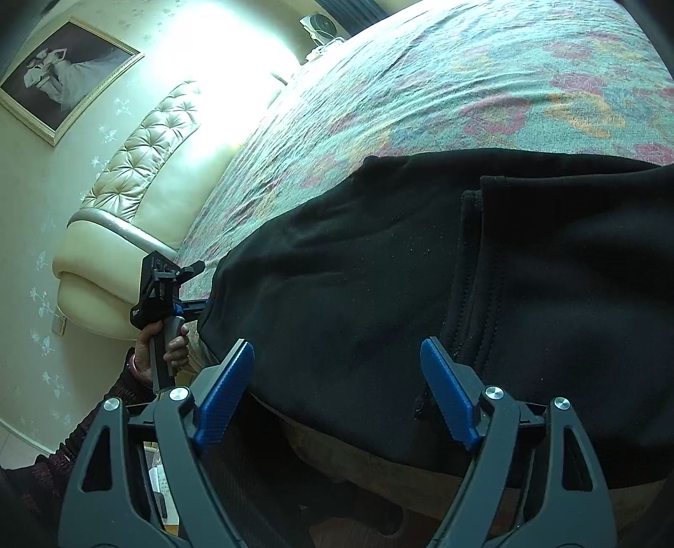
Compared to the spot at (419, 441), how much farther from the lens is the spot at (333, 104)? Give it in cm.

40.3 cm

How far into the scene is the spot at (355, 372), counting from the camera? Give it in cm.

15.1 cm

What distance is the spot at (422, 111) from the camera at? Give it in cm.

26.2 cm

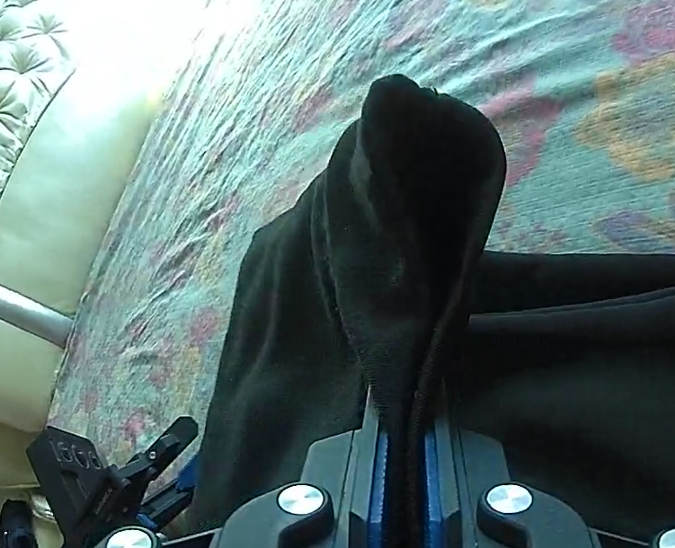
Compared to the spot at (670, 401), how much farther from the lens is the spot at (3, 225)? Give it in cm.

95.8 cm

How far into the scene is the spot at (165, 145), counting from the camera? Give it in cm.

108.6 cm

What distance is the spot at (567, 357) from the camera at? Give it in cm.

18.6 cm

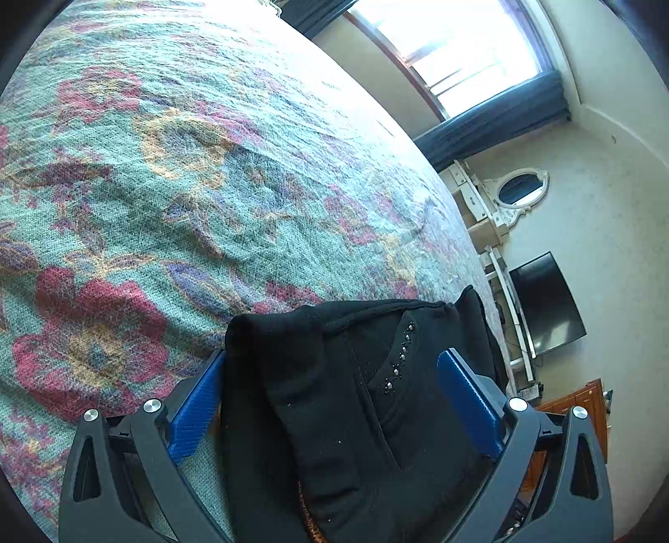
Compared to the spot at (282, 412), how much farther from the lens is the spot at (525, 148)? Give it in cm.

242.3 cm

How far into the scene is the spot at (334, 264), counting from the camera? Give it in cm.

18.9 cm

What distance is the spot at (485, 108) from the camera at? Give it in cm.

225.8 cm

